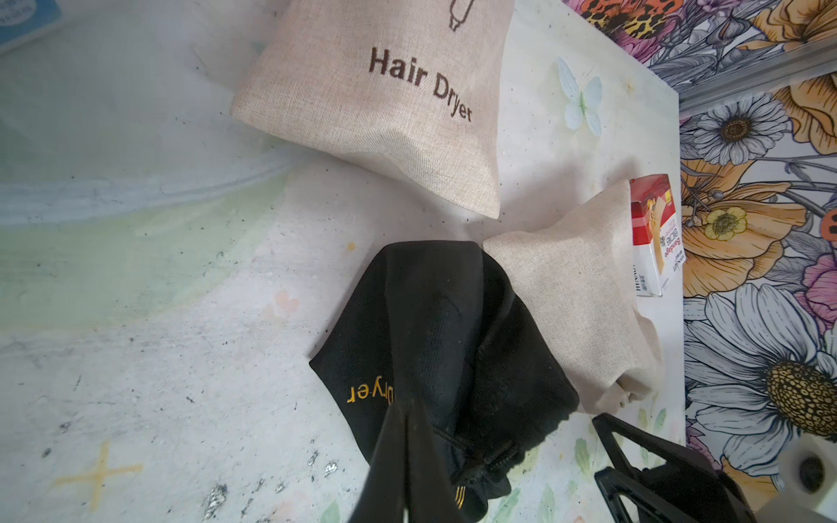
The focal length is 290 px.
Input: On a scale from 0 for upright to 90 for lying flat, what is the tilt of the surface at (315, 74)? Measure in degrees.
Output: 70 deg
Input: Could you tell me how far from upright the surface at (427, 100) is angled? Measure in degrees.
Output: 77 deg
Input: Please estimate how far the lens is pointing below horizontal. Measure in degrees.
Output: 57 deg
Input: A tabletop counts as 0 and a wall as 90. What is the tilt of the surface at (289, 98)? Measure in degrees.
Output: 20 deg
